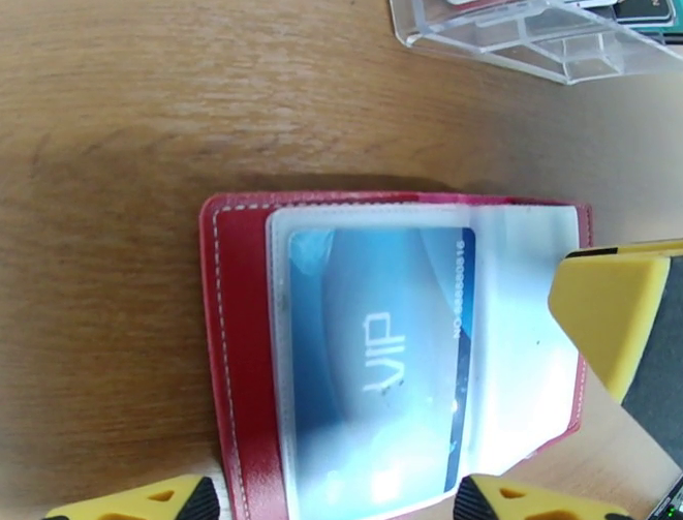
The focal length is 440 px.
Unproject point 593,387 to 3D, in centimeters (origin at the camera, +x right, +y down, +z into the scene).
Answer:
(12.3, 6.1, 17.8)

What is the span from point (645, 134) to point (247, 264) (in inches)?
9.11

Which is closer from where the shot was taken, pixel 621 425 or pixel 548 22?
pixel 548 22

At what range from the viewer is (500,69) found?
0.139 metres

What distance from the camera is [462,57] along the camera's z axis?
0.429 ft

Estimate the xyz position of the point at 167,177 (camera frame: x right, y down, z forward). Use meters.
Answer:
(-0.041, -0.020, 0.095)

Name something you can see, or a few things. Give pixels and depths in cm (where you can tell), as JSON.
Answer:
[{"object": "clear plastic rack", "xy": [527, 32]}, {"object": "red fold-over card holder", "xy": [237, 365], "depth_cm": 9.7}, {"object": "brown table", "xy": [103, 105], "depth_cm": 8.6}, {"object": "blue plastic card", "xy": [383, 344], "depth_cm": 11.0}]

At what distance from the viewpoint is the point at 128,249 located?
3.63 inches

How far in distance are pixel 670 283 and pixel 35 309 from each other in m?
0.142

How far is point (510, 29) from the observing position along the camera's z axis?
0.114 meters

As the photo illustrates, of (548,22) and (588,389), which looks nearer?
(548,22)

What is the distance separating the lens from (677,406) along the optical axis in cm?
6.9

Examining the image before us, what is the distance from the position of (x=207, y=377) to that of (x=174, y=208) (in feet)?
0.138

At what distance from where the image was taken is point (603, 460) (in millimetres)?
197

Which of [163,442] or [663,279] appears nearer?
[663,279]

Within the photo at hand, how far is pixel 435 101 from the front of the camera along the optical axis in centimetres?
12.6

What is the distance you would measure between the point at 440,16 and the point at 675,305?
0.338ft

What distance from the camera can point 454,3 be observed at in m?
0.116
